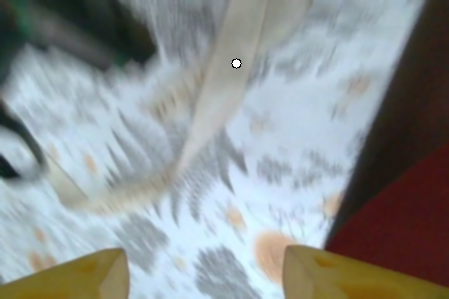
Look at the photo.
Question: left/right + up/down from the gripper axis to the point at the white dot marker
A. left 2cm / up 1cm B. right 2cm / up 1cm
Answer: B. right 2cm / up 1cm

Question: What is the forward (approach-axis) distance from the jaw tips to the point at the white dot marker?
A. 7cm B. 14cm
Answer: B. 14cm

